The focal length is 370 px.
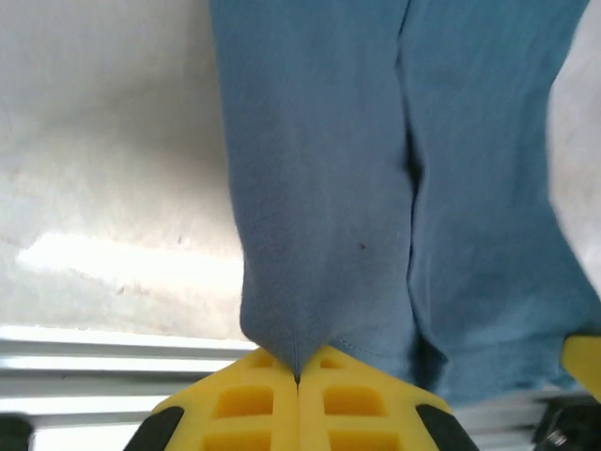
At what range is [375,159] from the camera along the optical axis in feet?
0.648

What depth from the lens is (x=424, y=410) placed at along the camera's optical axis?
0.061 m

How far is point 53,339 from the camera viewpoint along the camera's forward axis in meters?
0.171

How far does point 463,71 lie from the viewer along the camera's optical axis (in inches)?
8.11

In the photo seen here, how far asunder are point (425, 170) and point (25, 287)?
0.208 meters

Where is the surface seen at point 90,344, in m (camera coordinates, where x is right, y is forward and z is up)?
(-0.099, 0.177, -0.057)

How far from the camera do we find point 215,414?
0.213 feet

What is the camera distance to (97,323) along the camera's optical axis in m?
0.175

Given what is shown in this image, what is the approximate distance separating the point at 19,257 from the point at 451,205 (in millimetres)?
228

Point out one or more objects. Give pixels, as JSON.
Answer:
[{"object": "blue cloth", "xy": [319, 188]}]

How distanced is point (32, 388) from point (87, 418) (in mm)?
32

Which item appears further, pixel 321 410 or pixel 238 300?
pixel 238 300

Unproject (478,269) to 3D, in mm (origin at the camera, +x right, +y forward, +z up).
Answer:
(121, 241, -28)

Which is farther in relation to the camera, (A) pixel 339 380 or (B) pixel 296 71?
(B) pixel 296 71

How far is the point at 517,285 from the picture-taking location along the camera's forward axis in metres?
0.238

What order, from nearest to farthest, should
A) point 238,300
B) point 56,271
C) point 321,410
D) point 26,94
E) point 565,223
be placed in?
point 321,410 → point 26,94 → point 56,271 → point 238,300 → point 565,223

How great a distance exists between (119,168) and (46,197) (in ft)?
0.103

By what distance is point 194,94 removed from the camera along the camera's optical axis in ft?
0.529
